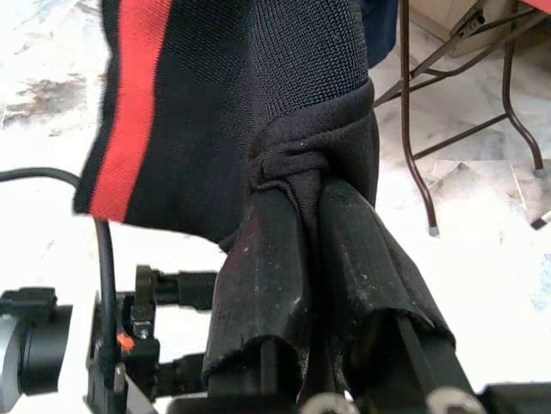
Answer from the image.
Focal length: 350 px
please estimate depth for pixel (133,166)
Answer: approx. 4.5 in
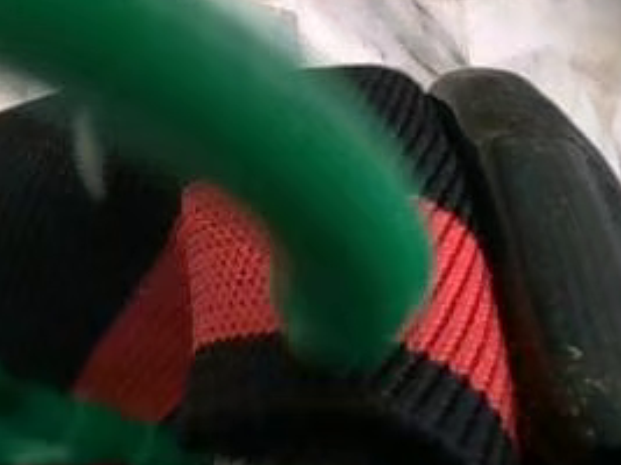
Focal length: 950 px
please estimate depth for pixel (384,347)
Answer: approx. 2.8 in
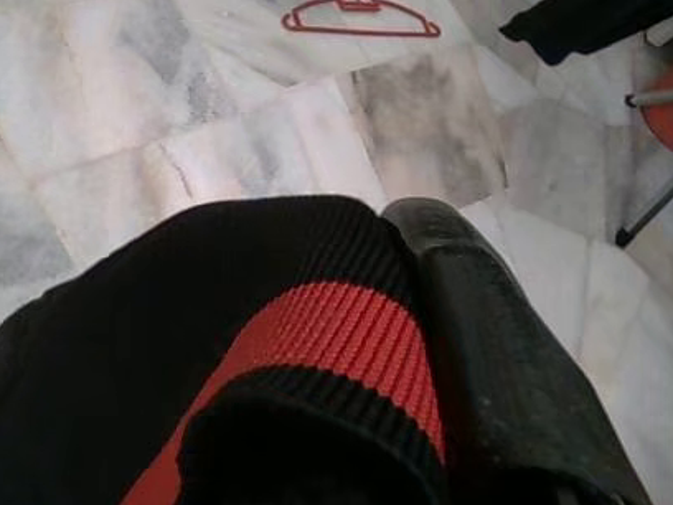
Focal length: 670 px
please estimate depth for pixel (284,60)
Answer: approx. 44.1 in
